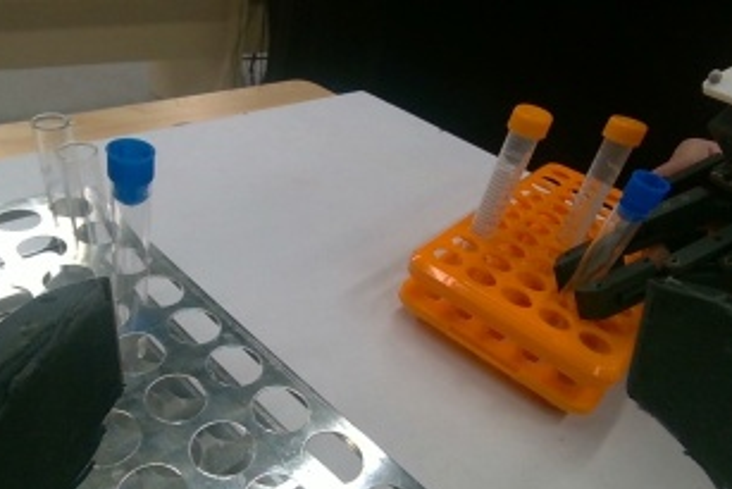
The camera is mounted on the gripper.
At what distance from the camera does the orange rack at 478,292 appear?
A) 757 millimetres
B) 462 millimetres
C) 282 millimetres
C
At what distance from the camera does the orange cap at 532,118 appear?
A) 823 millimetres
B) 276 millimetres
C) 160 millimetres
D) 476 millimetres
B
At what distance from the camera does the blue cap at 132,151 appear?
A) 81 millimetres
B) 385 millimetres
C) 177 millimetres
C
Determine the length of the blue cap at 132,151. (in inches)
0.9 inches
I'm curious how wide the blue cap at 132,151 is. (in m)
0.015 metres
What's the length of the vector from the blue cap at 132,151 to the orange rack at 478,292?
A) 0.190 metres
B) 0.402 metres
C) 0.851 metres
A
